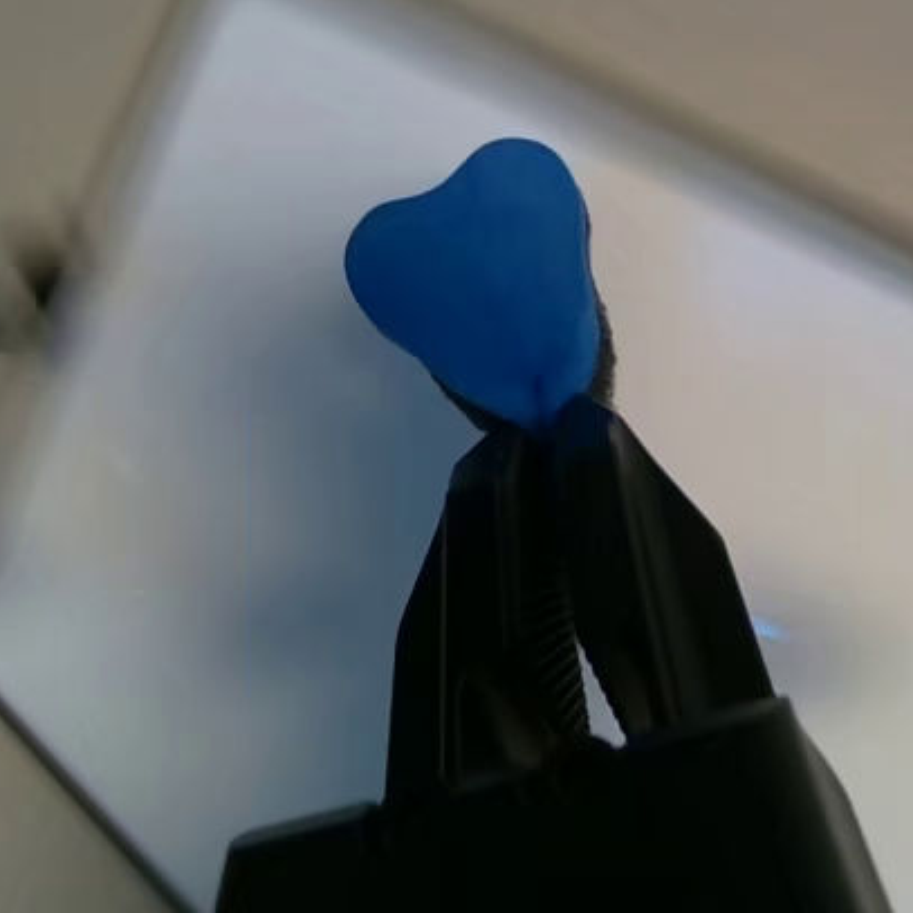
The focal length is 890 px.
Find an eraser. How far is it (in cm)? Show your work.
Pixel: (483, 272)
Endpoints: (403, 348), (588, 242)
Size in the image = sqrt((588 - 403)^2 + (348 - 242)^2) = 213 px
Physical size ≈ 3.1 cm
Distance = focal length * physical size / size in the image = 890 * 3.1 / 213 = 13.0 cm
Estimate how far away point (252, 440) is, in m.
0.230
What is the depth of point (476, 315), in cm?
12.7
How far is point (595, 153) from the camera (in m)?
0.213
